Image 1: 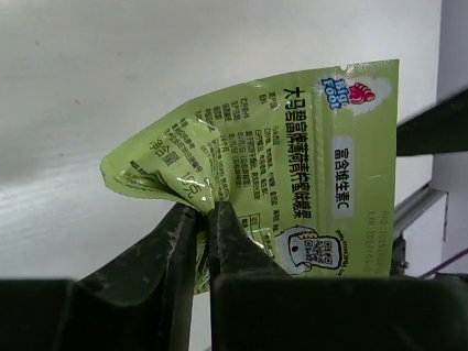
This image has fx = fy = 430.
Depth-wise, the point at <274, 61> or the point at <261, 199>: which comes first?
the point at <261, 199>

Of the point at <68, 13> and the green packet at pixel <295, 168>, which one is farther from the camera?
the point at <68, 13>

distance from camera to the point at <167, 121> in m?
0.134 m

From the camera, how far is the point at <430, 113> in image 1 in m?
0.161 m

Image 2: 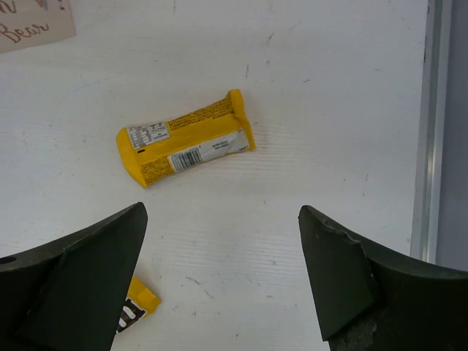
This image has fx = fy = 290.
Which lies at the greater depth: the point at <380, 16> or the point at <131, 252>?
the point at <380, 16>

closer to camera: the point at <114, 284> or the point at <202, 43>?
the point at <114, 284>

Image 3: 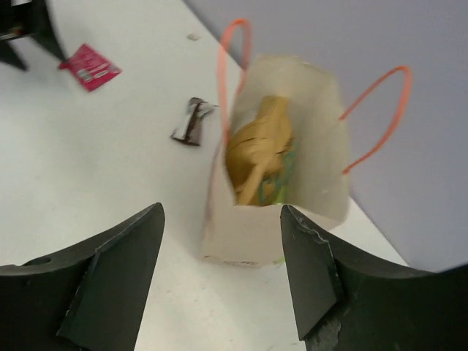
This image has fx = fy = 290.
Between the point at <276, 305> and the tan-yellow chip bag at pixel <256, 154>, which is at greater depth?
the point at <276, 305>

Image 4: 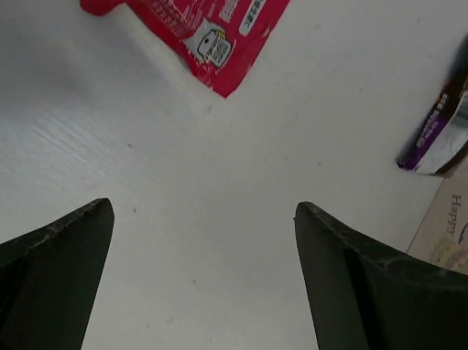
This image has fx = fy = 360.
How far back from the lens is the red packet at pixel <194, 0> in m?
0.168 m

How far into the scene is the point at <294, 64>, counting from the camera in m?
0.229 m

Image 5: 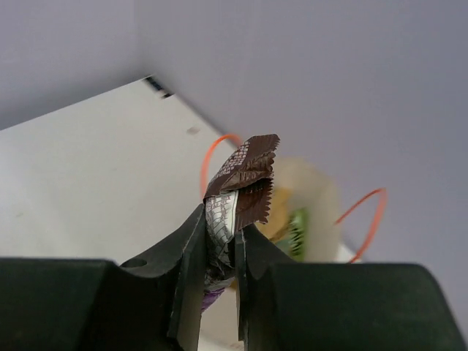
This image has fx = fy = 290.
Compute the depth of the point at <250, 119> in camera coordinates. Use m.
0.709 m

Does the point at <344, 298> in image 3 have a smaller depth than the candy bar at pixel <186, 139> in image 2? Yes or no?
yes

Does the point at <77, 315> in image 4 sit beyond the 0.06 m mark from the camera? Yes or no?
yes

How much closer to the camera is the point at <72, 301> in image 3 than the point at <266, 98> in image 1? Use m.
0.074 m

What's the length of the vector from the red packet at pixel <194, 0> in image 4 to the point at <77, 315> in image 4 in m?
0.143 m

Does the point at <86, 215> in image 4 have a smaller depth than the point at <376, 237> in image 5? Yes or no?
yes

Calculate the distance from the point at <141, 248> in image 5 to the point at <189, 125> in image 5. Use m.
0.366 m

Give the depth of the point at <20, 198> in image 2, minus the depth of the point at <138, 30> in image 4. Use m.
0.129 m

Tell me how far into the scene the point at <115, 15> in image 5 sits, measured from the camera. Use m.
0.734 m

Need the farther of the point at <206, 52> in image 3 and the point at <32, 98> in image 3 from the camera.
the point at <206, 52> in image 3

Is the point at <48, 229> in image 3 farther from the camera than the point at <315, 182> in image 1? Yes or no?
yes

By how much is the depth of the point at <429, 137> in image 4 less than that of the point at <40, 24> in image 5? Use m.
0.323 m

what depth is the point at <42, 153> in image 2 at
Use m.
0.304 m

